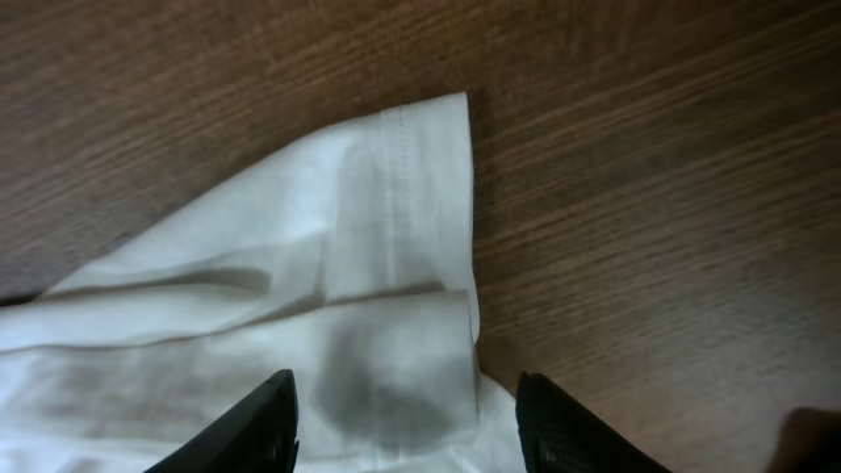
What is the distance between the camera and the white garment seen at (302, 275) (metres)? Roughly is fine. 0.13 m
How much do the fingers need to go left or right to get in line with the white garment seen at (302, 275) (metres)? Roughly is fine. 0.03 m to the left
